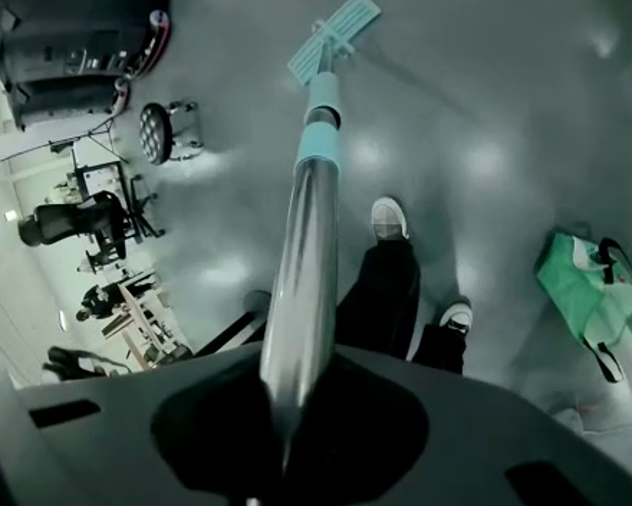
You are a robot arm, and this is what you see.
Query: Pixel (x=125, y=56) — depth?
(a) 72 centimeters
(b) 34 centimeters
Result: a
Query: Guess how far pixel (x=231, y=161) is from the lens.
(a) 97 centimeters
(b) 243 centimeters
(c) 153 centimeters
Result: a
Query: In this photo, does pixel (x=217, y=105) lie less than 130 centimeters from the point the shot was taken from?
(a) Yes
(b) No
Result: a
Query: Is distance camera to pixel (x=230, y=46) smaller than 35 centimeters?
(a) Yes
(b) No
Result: b
